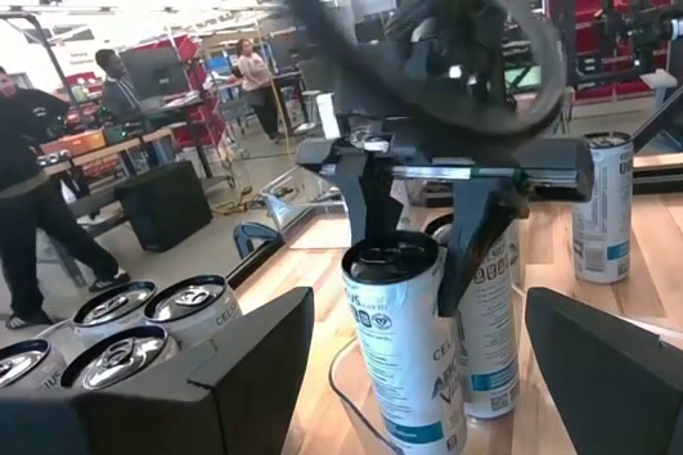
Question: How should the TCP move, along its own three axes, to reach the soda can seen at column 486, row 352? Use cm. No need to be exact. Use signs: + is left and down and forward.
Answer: [-6, +12, +15]

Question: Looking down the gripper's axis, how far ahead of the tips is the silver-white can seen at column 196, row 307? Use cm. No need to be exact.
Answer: 13

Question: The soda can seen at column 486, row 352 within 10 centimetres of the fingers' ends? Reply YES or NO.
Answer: NO

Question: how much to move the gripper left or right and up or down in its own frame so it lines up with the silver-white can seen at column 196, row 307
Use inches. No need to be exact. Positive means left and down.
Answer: [+5, +3]

